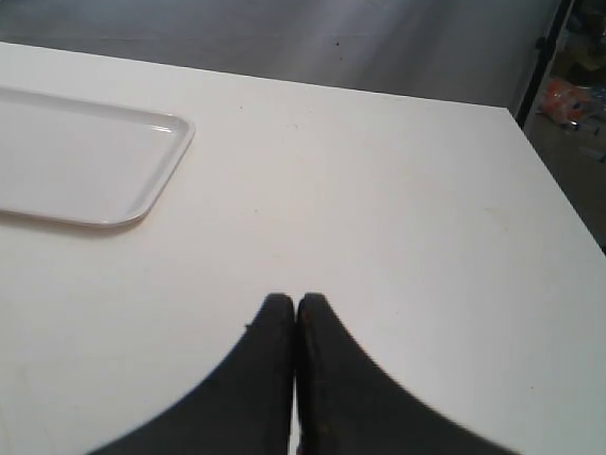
**How far does pixel (298,198) sit from pixel (578,233) (cm)?**
approx. 27.4 cm

**I need the actual distance from pixel (81,262) to pixel (123,29), not the on-screen one. Report lengths in cm.**
approx. 105.7 cm

**Camera-to-pixel (461,289) range (cm)?**
approx. 43.1 cm

**depth from camera for pixel (223,207)
Report lengths in cm.**
approx. 47.2 cm

**From this vantage point, how far off is pixel (307,65) (cm)?**
approx. 132.5 cm

**Give the range difference of pixel (298,198) relative to pixel (81,262). Report lengths in cm.**
approx. 11.1 cm

**Which is further into the scene, pixel (578,233) or pixel (123,29)?**
pixel (123,29)

